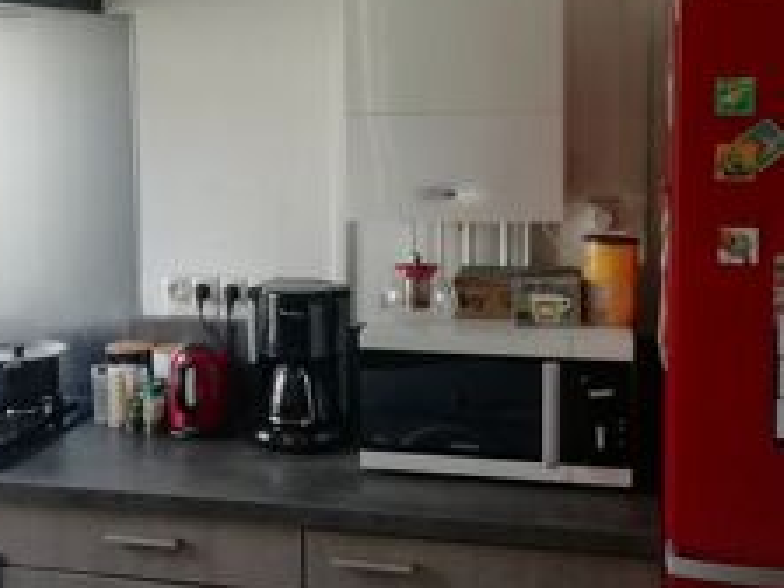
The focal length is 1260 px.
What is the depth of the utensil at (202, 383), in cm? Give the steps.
Endpoints: (198, 342), (198, 436)
True span ≈ 19.8 cm
Apparent span = 436 - 342 = 94 px
Distance from the camera = focal length × true span / apparent span = 1260 × 19.8 / 94 = 265.4 cm
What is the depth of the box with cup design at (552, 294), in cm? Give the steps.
Endpoints: (514, 297), (583, 297)
True span ≈ 13.1 cm
Apparent span = 583 - 514 = 69 px
Distance from the camera = focal length × true span / apparent span = 1260 × 13.1 / 69 = 239.2 cm
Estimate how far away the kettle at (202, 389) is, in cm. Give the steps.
Endpoints: (198, 342), (198, 436)
True span ≈ 19.8 cm
Apparent span = 436 - 342 = 94 px
Distance from the camera = focal length × true span / apparent span = 1260 × 19.8 / 94 = 265.4 cm
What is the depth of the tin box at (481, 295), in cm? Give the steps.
Endpoints: (453, 291), (513, 291)
True span ≈ 11.6 cm
Apparent span = 513 - 453 = 60 px
Distance from the camera = focal length × true span / apparent span = 1260 × 11.6 / 60 = 243.6 cm
